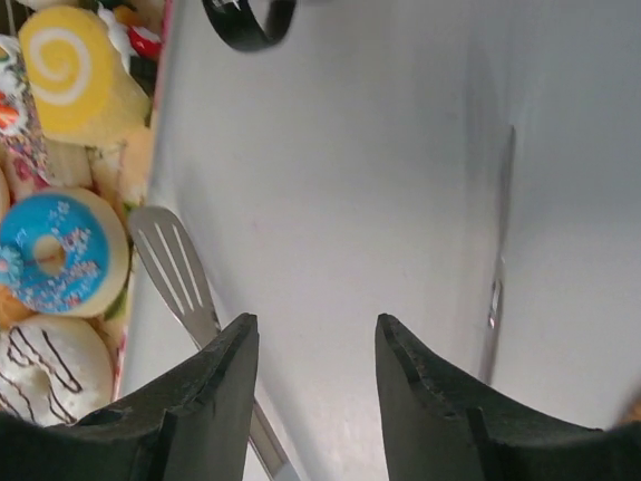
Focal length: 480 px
### If one arm comes in from the left edge of the photo and another from the right, which arm is farther from the blue-iced donut, right or left?
Right

### Seen from the camera, in which direction would pushing the blue-iced donut sideways never bring it nearer to the mug: right or left?
Left

